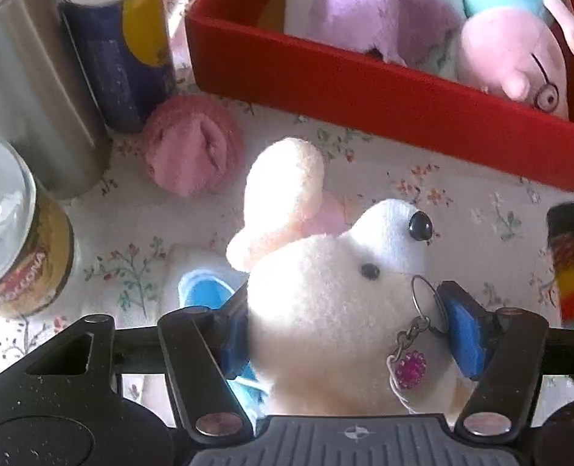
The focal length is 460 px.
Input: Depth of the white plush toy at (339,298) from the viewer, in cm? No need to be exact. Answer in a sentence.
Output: Relative to the camera, the white plush toy at (339,298) sits at a depth of 11 cm.
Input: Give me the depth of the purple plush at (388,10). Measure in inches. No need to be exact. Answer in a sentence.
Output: The purple plush at (388,10) is at a depth of 9 in.
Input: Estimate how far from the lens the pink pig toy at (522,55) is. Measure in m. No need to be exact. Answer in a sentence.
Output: From where the picture was taken, the pink pig toy at (522,55) is about 0.23 m away.
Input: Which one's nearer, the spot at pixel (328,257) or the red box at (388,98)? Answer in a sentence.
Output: Of the two, the spot at pixel (328,257) and the red box at (388,98), the one nearest the camera is the spot at pixel (328,257).
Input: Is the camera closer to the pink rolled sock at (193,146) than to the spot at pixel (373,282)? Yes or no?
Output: No.
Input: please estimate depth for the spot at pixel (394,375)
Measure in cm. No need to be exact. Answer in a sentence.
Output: Seen from the camera, the spot at pixel (394,375) lies at a depth of 11 cm.
